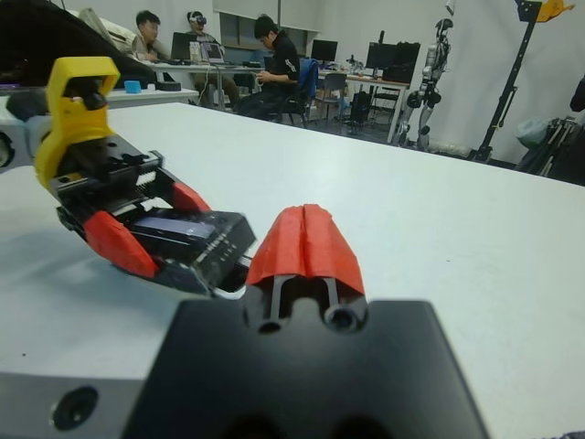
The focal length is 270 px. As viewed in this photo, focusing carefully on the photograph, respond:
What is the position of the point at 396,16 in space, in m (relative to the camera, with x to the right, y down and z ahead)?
(1.049, -2.426, 2.979)

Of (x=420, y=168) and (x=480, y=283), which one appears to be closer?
(x=480, y=283)

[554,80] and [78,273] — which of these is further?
[554,80]

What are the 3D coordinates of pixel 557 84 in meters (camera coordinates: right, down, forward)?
(2.197, -1.305, 2.265)

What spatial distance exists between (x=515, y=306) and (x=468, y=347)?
0.071 meters

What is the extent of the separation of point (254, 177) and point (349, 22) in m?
3.950

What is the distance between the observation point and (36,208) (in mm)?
287

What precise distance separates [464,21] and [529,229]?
338.4 cm

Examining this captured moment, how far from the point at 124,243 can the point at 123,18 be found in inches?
131.26

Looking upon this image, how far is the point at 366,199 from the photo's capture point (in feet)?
1.185

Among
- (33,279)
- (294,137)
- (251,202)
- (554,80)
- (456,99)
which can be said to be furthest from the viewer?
(456,99)

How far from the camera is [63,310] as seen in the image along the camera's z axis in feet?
0.581

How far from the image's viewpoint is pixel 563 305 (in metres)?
0.214

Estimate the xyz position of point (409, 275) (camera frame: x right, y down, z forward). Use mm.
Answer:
(92, 33, 232)

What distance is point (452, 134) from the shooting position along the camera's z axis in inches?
118.88

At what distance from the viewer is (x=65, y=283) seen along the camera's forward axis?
197mm

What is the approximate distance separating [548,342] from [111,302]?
29.9 centimetres

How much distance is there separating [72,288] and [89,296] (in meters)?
0.018

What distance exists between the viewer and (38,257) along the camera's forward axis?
21.9 cm

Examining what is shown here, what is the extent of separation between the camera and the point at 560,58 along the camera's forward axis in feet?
7.217

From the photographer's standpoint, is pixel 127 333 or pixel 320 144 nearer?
pixel 127 333

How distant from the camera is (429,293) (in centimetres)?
21.6

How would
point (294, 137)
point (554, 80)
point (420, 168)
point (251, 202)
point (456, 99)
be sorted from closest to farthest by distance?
point (251, 202) → point (420, 168) → point (294, 137) → point (554, 80) → point (456, 99)
